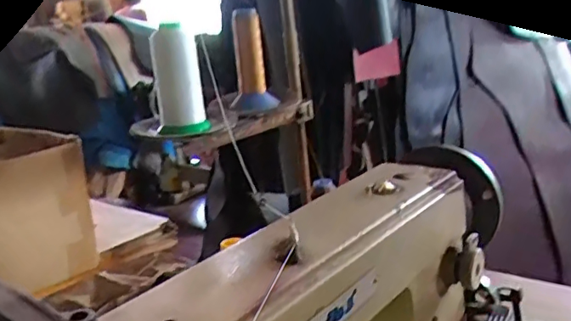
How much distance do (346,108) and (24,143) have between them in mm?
581

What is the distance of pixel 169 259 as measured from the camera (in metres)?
2.125

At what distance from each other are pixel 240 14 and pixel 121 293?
4.136 feet

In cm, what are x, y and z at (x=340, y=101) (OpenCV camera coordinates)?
(10.5, -11.3, 102.6)

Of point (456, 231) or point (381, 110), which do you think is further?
point (381, 110)

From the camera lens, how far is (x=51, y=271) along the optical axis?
79.8 centimetres

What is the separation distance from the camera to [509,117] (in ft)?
4.147

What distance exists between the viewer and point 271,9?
0.841 metres

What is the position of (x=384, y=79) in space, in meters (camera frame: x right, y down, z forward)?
(0.202, -0.166, 1.097)

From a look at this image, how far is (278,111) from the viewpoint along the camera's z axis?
74.1cm

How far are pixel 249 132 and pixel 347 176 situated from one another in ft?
1.297

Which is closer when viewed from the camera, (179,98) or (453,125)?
(179,98)

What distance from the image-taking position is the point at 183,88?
636 millimetres

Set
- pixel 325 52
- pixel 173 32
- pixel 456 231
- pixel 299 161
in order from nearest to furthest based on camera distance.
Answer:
pixel 456 231, pixel 173 32, pixel 299 161, pixel 325 52

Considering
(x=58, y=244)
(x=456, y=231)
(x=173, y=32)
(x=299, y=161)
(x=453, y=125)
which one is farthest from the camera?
(x=453, y=125)

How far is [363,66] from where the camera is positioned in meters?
1.099

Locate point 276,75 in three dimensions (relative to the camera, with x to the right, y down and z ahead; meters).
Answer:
(-0.014, -0.137, 0.862)

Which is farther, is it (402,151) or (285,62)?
(402,151)

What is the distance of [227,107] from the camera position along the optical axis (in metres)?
0.754

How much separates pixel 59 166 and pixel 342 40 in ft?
1.763

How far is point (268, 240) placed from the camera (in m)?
0.396

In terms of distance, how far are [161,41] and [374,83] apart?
1.748 ft

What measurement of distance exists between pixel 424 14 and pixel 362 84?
7.63 inches
